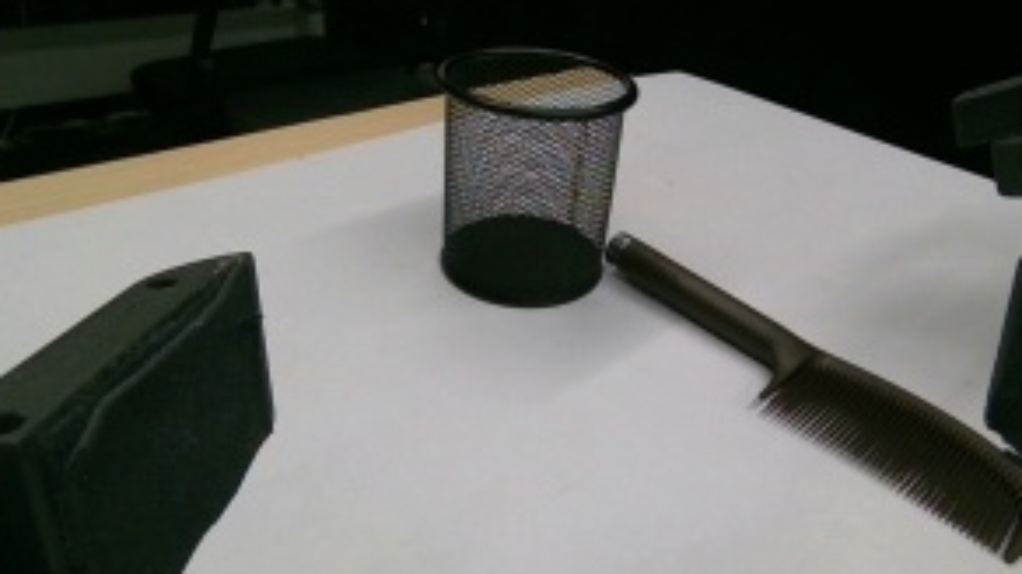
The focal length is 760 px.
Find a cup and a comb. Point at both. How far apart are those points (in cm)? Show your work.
Cup: pixel (516, 222), depth ≈ 33.9 cm
Comb: pixel (834, 404), depth ≈ 31.9 cm
Offset in the image plane ≈ 15.6 cm
Depth offset = 33.9 - 31.9 = 2.0 cm
Straight-line distance = √(offset in the image plane² + depth offset²) = √(15.6² + 2.0²) = 15.7 cm
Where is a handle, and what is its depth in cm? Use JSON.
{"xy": [701, 302], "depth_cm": 35.5}
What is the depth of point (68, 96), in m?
1.492
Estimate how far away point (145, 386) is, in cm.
7.0
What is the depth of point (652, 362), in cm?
33.8
